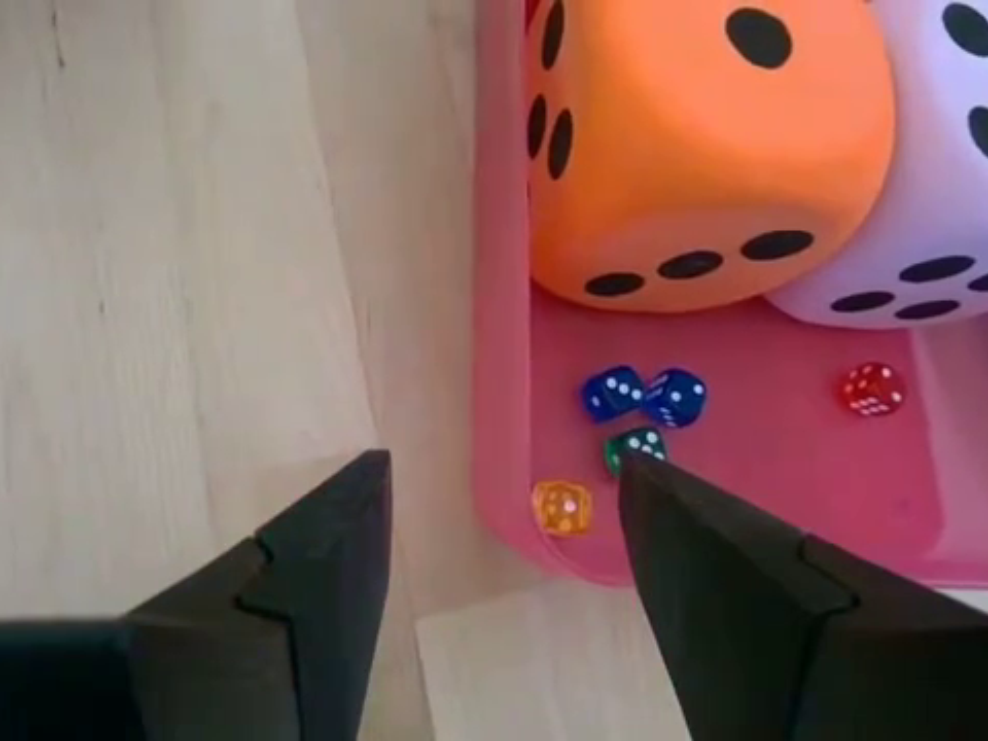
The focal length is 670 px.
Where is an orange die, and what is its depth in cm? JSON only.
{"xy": [709, 103], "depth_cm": 14.6}
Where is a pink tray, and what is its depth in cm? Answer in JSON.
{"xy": [956, 490], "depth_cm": 23.3}
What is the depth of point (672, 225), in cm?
16.0
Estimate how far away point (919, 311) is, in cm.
21.9
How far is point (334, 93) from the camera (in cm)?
21.9
